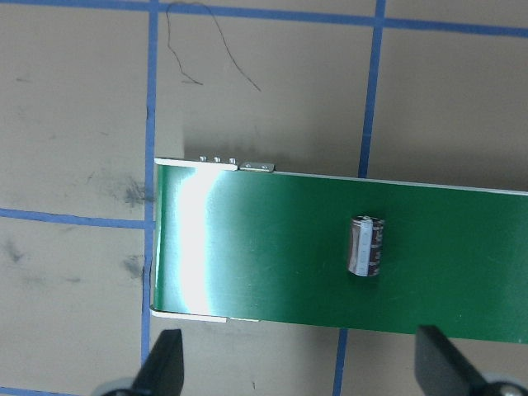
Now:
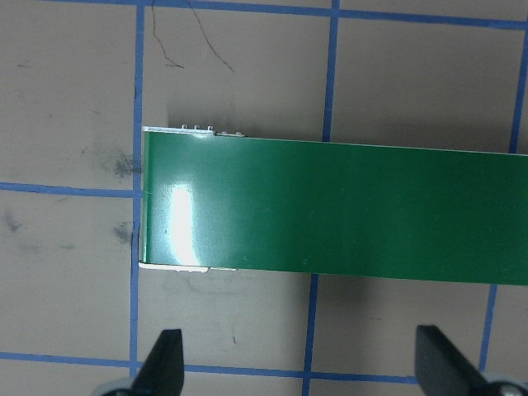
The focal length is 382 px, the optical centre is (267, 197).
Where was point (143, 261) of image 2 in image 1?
[155, 307]
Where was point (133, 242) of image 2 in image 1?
[144, 277]
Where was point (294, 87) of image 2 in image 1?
[327, 109]
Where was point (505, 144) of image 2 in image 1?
out of view
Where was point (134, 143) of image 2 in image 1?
[146, 169]
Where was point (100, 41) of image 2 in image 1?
[108, 54]
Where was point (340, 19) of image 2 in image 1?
[384, 29]
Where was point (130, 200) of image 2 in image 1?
[142, 231]
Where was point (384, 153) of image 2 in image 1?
[434, 195]
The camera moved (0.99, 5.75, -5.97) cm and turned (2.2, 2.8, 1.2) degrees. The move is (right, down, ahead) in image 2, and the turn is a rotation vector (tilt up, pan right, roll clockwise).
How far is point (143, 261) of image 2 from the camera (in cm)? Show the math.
Same point in image 1: (155, 307)
Lens distortion: small
Without the rotation = (155, 307) rotated by (-2.2, -2.8, -1.2) degrees = (135, 328)
Parallax in y = 328 - 261 = 67 px
Pixels from centre = 328 - 197 = 131 px
Depth = (focal length * move down - pixels from centre * move ahead) / parallax = (382 * 5.75 - 131 * (-5.97)) / 67 = (2196.5 - (-782.07)) / 67 = 2978.57 / 67 = 44.5 cm
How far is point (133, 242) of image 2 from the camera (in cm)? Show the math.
Same point in image 1: (144, 277)
Lens distortion: small
Without the rotation = (144, 277) rotated by (-2.2, -2.8, -1.2) degrees = (124, 297)
Parallax in y = 297 - 242 = 55 px
Pixels from centre = 297 - 197 = 100 px
Depth = (focal length * move down - pixels from centre * move ahead) / parallax = (382 * 5.75 - 100 * (-5.97)) / 55 = (2196.5 - (-597)) / 55 = 2793.5 / 55 = 50.8 cm
